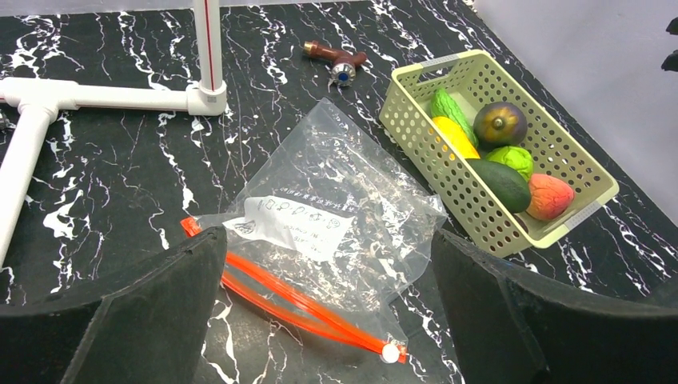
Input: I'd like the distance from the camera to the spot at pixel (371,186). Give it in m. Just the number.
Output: 0.455
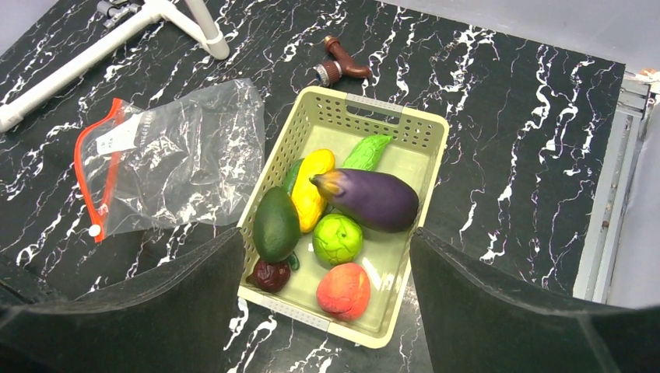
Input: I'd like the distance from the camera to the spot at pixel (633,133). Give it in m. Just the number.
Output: 0.525
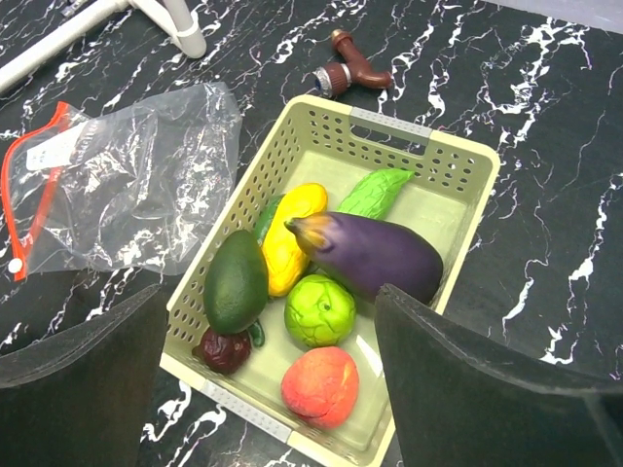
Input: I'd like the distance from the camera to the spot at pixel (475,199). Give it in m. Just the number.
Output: 0.412
